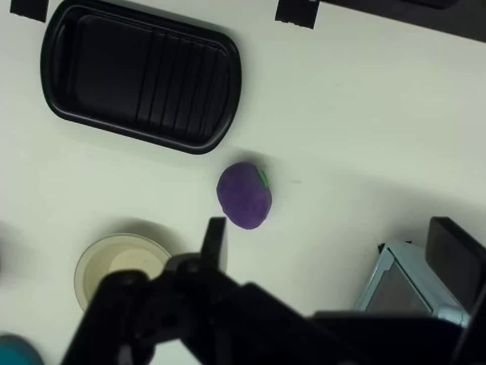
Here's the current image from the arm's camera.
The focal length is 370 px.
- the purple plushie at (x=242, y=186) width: 63 mm
